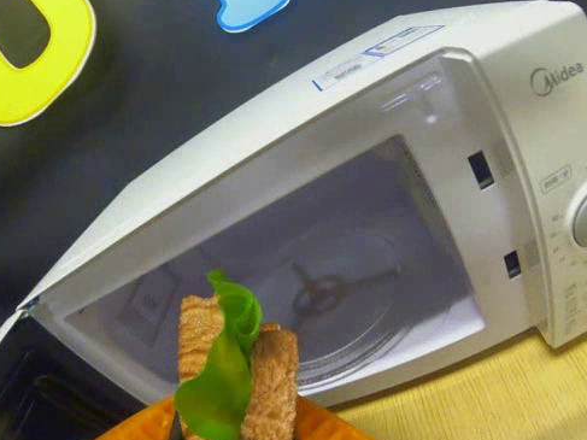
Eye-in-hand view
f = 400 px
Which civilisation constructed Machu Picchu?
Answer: Machu Picchu was constructed by the Inca civilisation.
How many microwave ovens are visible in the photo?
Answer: One
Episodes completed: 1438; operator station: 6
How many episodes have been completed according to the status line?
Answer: According to the status line, 1438 episodes have been completed.
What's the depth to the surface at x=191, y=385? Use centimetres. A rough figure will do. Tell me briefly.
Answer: Roughly 10cm from the viewpoint.
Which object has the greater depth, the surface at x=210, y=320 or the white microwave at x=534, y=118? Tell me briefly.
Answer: The white microwave at x=534, y=118 is the more distant one.
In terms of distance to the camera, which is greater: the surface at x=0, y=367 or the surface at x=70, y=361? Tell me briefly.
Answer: The surface at x=70, y=361, I'd say.
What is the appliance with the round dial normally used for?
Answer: Heating food
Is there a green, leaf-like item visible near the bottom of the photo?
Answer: Yes, a green, leaf-like item is visible near the bottom of the photo.
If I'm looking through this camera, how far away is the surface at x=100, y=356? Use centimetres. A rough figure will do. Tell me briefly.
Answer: Roughly 24cm.
